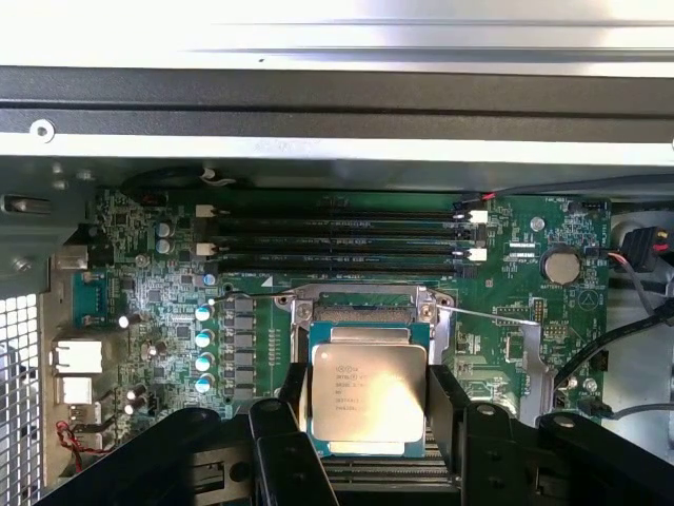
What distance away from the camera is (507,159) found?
8.9 cm

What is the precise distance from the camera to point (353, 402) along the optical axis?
141 millimetres

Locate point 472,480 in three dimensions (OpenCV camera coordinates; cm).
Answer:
(2.5, 4.1, 7.5)

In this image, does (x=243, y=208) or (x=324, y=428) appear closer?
(x=324, y=428)

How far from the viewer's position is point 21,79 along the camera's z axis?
0.283ft

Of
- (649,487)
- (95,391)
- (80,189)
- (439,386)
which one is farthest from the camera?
(95,391)

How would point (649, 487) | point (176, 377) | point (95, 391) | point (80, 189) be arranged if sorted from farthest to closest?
point (176, 377) → point (95, 391) → point (80, 189) → point (649, 487)

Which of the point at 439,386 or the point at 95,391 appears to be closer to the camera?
the point at 439,386

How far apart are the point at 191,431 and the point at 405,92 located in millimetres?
89

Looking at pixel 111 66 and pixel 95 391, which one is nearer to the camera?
pixel 111 66

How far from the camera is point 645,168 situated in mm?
92

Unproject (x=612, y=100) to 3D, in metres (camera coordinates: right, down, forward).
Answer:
(0.058, -0.033, 0.086)

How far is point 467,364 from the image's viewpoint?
24.5cm

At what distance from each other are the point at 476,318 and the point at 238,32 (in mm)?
227

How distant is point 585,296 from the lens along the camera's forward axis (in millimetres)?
243

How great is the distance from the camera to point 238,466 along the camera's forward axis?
96 millimetres

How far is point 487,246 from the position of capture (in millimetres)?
241

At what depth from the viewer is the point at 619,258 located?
0.22 metres

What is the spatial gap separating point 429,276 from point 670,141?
0.519 ft

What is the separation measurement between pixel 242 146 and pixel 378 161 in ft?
0.10

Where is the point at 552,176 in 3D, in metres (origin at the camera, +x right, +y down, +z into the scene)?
(0.096, -0.036, 0.183)

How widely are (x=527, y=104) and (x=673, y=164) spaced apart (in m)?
0.04
